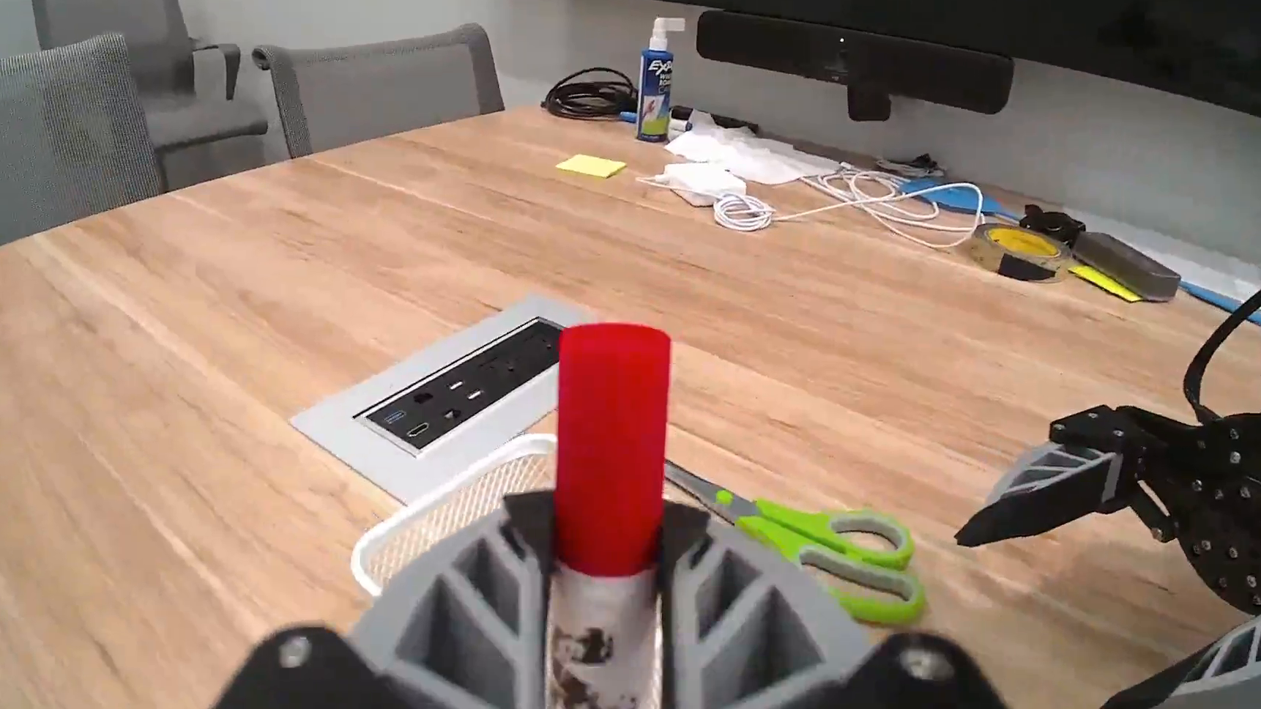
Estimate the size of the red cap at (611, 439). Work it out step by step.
Actual size ≈ 3.8 cm
Endpoints: (606, 576), (616, 323)
Size in the image = √((616 − 606)² + (576 − 323)²) = 253 px
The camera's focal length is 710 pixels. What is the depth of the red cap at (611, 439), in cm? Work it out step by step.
Depth = focal length × actual size / size in the image = 710 × 3.8 / 253 = 10.7 cm
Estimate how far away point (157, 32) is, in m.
2.040
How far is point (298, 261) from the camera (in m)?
0.653
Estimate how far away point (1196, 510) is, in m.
0.258
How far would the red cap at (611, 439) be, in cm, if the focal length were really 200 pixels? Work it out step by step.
Depth = focal length × actual size / size in the image = 200 × 3.8 / 253 = 3.0 cm
